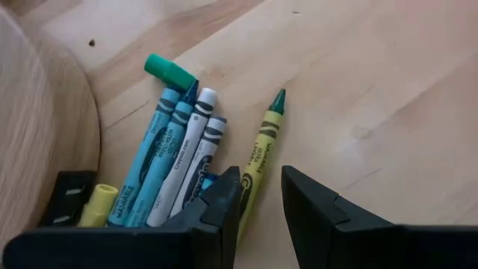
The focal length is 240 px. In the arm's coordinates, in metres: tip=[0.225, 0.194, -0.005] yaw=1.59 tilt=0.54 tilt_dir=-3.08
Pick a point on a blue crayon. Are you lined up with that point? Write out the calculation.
Blue crayon: at (172, 138)
Going straight down, the gripper lands at: (262, 178)
Error right in the picture ≈ -0.042 m
Error up in the picture ≈ 0.019 m
Picture right, in the arm's axes = (cos(yaw), sin(yaw)) = (cos(1.59), sin(1.59)) = (-0.019, 1.000)
Picture up, in the arm's axes = (-sin(yaw), cos(yaw)) = (-1.000, -0.019)
Move = error right × picture right + error up × picture up = -0.042 × (-0.019, 1.000) + 0.019 × (-1.000, -0.019) = (-0.018, -0.042) m
Goal = tip + move = (0.225, 0.194) + (-0.018, -0.042) = (0.207, 0.152) m
Distance to move = √((-0.018)² + (-0.042)²) = 0.046 m
Lined up (within 0.02 m)? 0.046 ≥ 0.02, so no
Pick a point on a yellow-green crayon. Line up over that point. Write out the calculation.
Yellow-green crayon: at (251, 179)
Going straight down, the gripper lands at: (262, 178)
Error right in the picture ≈ -0.005 m
Error up in the picture ≈ 0.000 m
Picture right, in the arm's axes = (cos(yaw), sin(yaw)) = (cos(1.59), sin(1.59)) = (-0.019, 1.000)
Picture up, in the arm's axes = (-sin(yaw), cos(yaw)) = (-1.000, -0.019)
Move = error right × picture right + error up × picture up = -0.005 × (-0.019, 1.000) + 0.000 × (-1.000, -0.019) = (0.000, -0.005) m
Goal = tip + move = (0.225, 0.194) + (0.000, -0.005) = (0.225, 0.189) m
Distance to move = √(0.000² + (-0.005)²) = 0.005 m
Lined up to begin with (within 0.02 m)? 0.005 < 0.02, so yes
